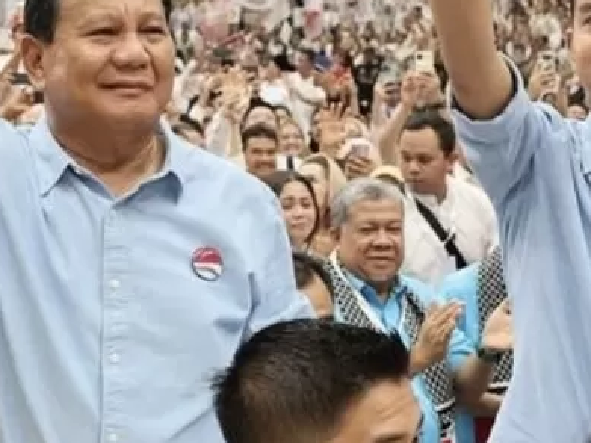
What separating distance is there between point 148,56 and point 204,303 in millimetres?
355

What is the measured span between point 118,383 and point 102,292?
13cm

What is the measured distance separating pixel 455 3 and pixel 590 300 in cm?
54

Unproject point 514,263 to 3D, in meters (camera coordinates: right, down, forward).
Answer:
(0.35, 0.07, 2.52)

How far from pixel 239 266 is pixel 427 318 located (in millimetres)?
1488

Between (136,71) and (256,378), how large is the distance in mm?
486

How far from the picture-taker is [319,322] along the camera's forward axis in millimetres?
2023

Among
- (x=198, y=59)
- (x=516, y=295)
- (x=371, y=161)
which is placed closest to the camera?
(x=516, y=295)

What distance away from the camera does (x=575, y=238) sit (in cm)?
247

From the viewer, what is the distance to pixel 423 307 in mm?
4242

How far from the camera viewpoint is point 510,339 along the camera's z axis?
3662 mm

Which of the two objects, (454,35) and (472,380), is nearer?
(454,35)

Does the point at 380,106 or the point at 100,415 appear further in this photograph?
the point at 380,106

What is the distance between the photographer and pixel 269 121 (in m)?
6.68

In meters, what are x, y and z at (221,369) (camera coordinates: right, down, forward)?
(-0.10, 0.21, 2.19)

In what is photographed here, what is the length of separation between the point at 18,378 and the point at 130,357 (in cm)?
15

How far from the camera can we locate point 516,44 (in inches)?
667

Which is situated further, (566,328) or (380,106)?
(380,106)

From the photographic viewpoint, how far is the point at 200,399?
7.15 ft

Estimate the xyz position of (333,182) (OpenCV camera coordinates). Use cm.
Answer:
(15, -15, 599)

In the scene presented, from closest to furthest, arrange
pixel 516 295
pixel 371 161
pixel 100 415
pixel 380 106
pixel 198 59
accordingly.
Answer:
pixel 100 415
pixel 516 295
pixel 371 161
pixel 380 106
pixel 198 59

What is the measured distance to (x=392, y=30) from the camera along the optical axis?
1925cm

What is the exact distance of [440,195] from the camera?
553 centimetres
